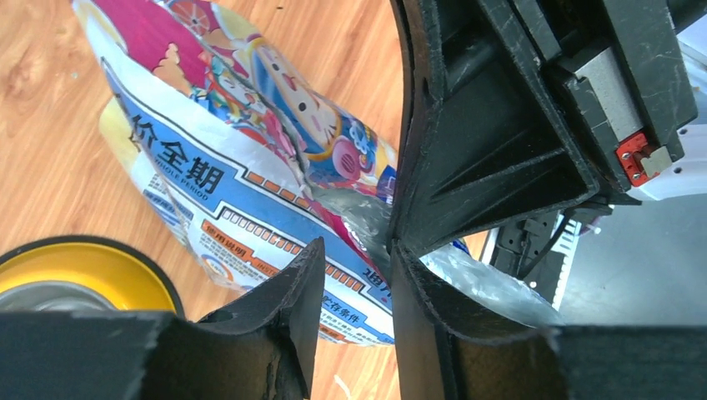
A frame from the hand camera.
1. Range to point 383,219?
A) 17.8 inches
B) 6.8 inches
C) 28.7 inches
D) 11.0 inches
B
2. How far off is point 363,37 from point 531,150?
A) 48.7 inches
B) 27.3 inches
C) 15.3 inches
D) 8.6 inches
C
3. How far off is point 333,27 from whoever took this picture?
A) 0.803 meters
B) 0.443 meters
B
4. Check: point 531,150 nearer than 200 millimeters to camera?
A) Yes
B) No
A
